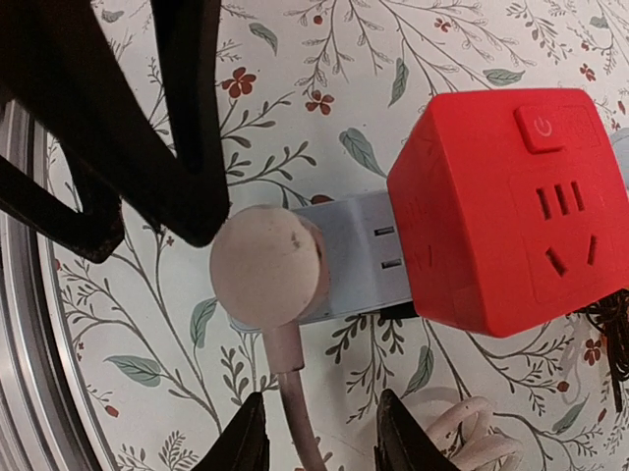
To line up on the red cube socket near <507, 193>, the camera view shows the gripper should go up.
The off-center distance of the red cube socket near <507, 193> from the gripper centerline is 1.7 in right.
